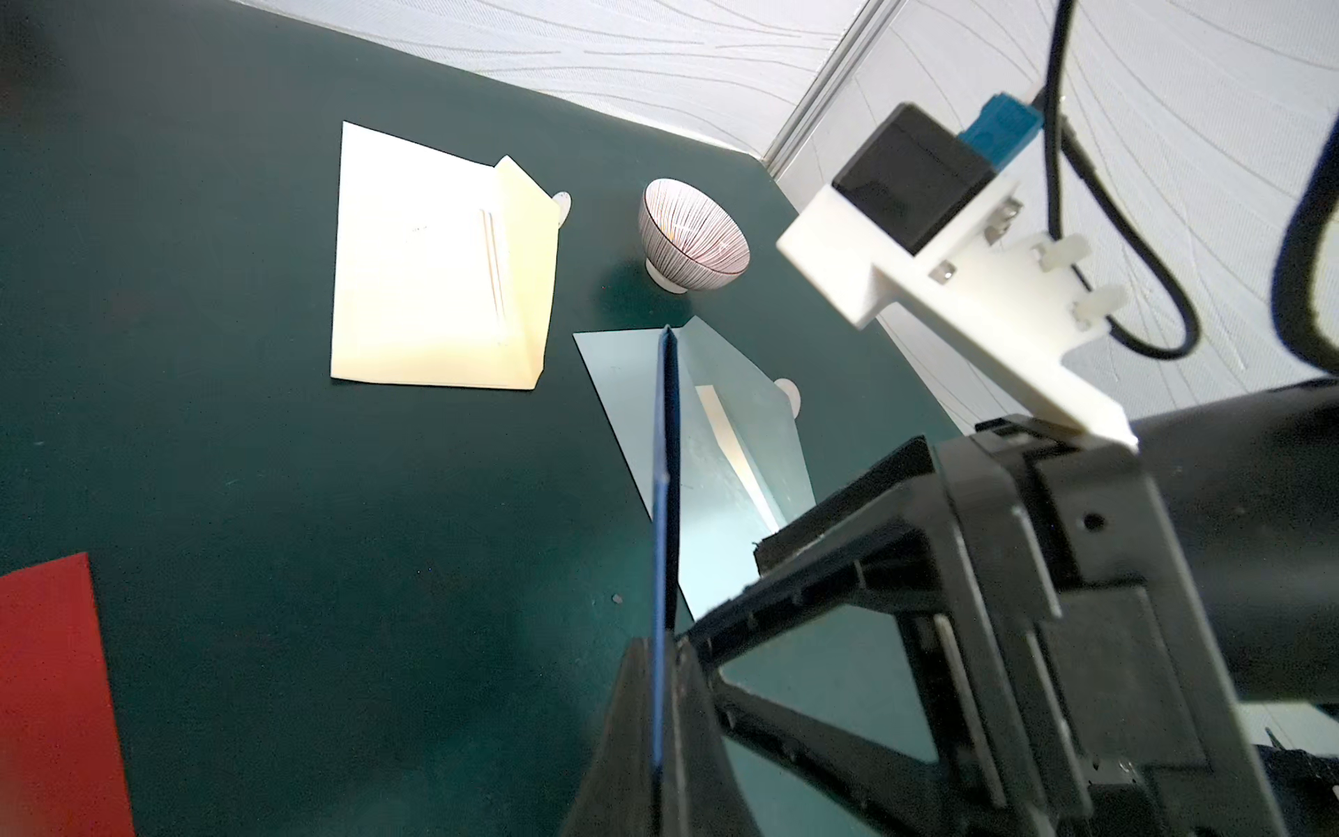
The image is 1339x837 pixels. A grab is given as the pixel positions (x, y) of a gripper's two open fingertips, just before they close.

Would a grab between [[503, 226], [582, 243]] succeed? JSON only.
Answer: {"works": true}

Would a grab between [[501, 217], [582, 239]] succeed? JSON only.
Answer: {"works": true}

